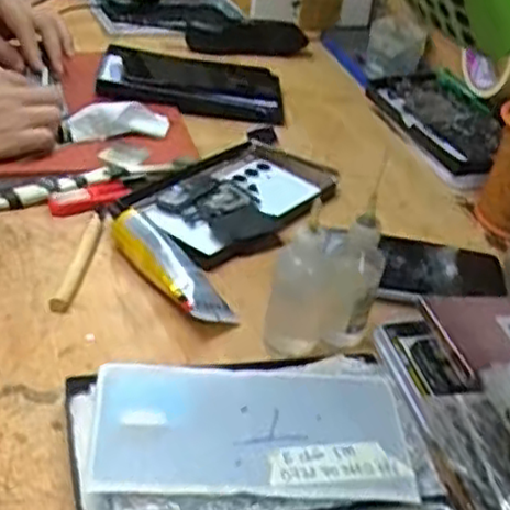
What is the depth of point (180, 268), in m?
0.541
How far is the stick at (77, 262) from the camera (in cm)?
56.9
